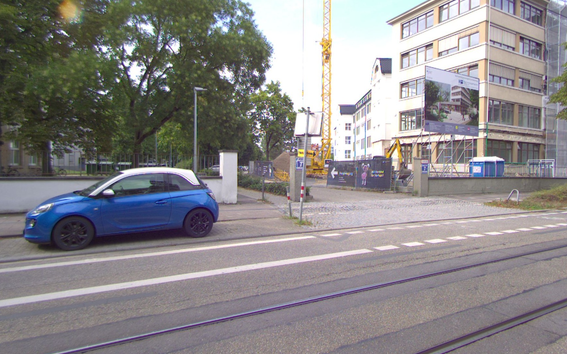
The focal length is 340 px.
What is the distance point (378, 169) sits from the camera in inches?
796

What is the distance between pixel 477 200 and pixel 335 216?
882 cm

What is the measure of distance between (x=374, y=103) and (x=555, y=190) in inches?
1809

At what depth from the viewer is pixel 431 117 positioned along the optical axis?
61.0 ft

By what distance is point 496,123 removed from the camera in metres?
36.0

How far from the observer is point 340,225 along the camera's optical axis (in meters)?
8.99

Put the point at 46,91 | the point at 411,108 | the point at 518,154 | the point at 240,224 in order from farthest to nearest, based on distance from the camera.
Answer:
the point at 411,108 → the point at 518,154 → the point at 46,91 → the point at 240,224

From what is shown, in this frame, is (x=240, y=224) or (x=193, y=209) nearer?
(x=193, y=209)

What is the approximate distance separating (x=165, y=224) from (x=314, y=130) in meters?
4.56

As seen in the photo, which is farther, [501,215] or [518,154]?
[518,154]

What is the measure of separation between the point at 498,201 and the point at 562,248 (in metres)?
9.89

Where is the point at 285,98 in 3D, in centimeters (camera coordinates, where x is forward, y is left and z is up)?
(4359, -23, 975)

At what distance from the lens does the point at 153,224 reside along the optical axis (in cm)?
703

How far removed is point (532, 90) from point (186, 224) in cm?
4611

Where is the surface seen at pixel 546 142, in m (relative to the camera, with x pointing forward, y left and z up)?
(39.41, -31.62, 3.97)

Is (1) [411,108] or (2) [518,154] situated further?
(1) [411,108]

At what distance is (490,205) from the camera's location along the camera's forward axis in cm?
1421

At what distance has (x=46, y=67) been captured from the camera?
1502 cm

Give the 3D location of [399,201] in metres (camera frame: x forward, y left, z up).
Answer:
(14.26, -4.96, -1.02)

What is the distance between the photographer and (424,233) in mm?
7658

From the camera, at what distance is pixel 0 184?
965 cm

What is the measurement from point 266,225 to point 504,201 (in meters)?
12.1

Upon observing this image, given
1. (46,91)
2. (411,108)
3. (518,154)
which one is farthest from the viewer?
(411,108)
